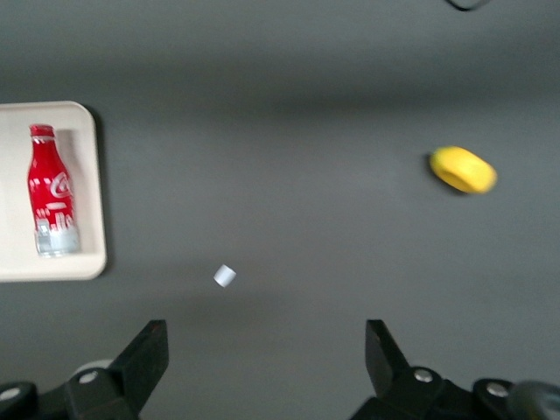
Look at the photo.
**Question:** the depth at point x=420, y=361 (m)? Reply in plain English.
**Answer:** In camera coordinates, point x=420, y=361 has a depth of 0.520 m.

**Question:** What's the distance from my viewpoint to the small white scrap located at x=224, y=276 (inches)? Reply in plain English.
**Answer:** The small white scrap located at x=224, y=276 appears at a camera distance of 20.4 in.

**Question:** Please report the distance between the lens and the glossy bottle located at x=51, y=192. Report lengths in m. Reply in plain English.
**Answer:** The estimated depth of the glossy bottle located at x=51, y=192 from the camera is 0.484 m.

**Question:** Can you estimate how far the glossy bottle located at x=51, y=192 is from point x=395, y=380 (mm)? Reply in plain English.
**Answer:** The direct distance between point x=395, y=380 and the glossy bottle located at x=51, y=192 works out to 541 mm.

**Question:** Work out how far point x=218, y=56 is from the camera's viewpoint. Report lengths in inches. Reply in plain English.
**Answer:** Seen from the camera, point x=218, y=56 lies at a depth of 19.4 in.

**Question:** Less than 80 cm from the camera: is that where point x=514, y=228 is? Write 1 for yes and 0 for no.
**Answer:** 1

